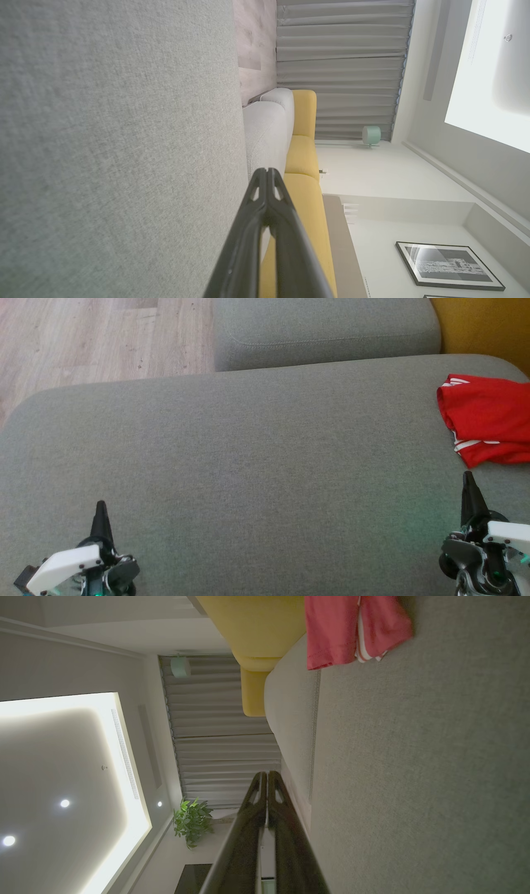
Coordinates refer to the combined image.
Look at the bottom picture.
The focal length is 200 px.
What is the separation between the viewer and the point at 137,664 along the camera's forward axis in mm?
2945

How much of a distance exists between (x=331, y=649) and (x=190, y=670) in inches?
126.29

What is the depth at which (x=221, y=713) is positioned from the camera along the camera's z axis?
11.608ft

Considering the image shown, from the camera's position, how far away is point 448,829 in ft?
0.410

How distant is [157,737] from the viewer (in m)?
3.411

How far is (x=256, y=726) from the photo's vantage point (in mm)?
3655

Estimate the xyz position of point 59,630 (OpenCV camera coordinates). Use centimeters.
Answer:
(-167.5, -106.3, 155.7)

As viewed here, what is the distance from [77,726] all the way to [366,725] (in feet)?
8.513

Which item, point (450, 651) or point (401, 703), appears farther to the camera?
point (401, 703)

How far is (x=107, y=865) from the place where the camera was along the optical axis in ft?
7.218

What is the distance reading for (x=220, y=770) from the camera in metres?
3.893

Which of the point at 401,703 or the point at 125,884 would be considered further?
the point at 125,884

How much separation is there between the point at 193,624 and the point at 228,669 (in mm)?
1721

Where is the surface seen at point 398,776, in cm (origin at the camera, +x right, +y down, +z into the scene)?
(10.8, 1.2, 16.4)

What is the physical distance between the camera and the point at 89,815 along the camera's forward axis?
2020 mm

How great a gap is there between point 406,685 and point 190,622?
1.864 metres

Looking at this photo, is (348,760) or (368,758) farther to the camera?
(348,760)
